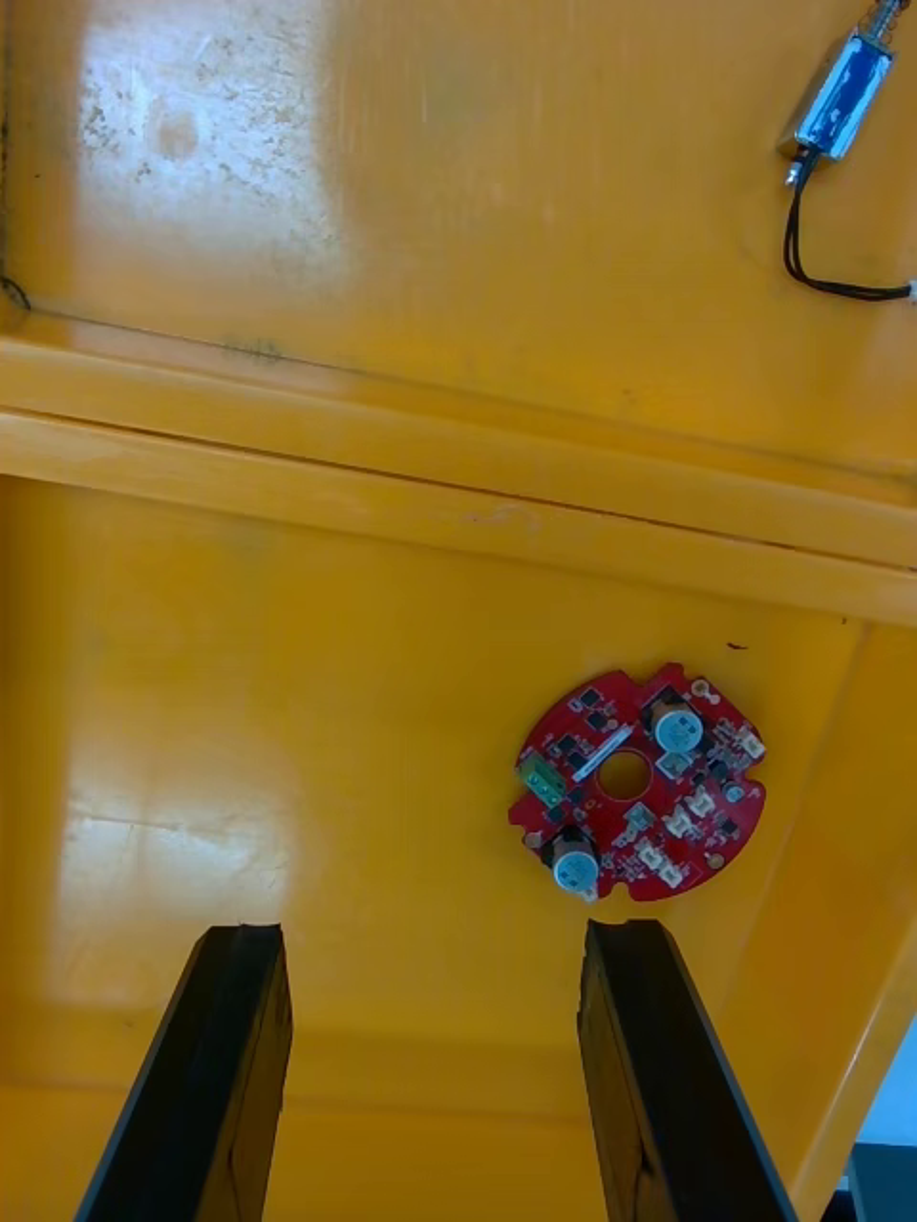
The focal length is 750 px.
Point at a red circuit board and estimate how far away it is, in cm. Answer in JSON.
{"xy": [692, 816], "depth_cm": 27.7}
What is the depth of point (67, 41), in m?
0.204
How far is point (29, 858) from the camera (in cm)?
28.4
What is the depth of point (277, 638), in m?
0.261
